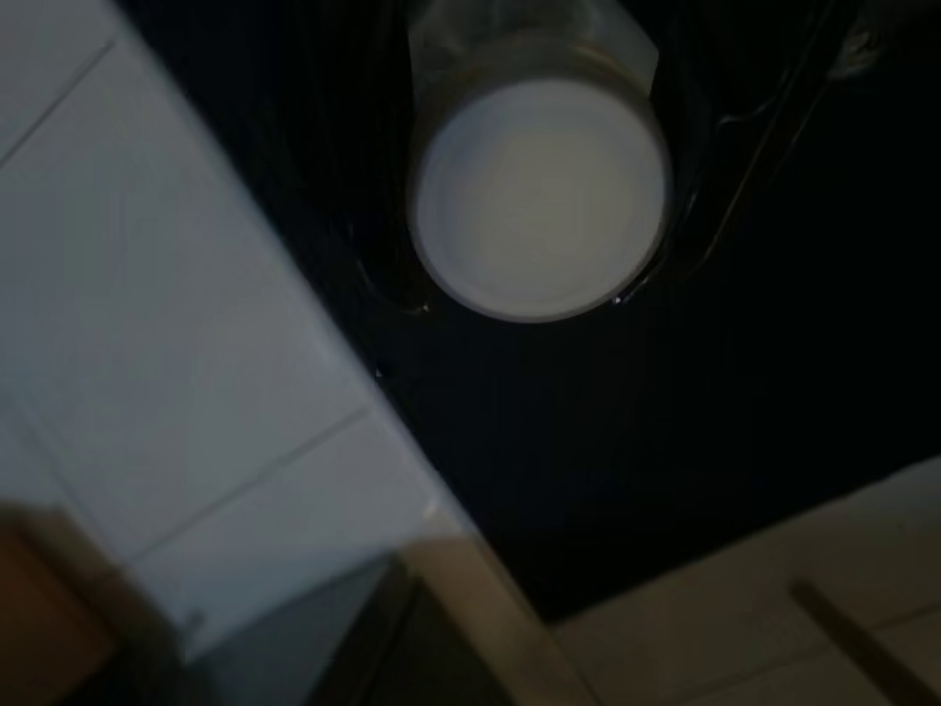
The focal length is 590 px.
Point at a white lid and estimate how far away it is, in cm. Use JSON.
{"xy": [544, 183], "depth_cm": 7.4}
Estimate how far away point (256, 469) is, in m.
0.922
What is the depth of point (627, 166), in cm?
7.3
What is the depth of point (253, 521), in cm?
95.1
